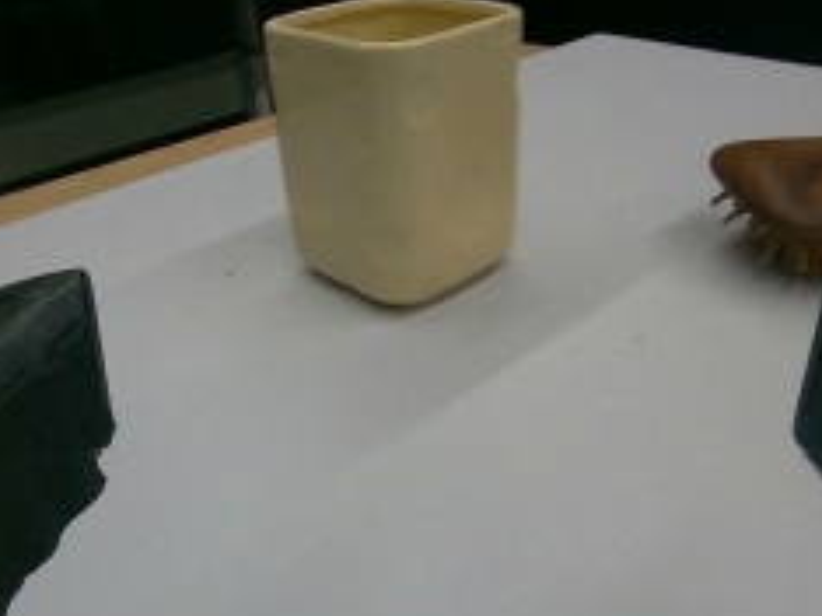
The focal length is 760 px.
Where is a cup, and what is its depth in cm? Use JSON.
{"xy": [393, 64], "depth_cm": 25.8}
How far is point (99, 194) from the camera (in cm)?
45.1
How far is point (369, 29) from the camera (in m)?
0.33
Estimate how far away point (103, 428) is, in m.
0.09
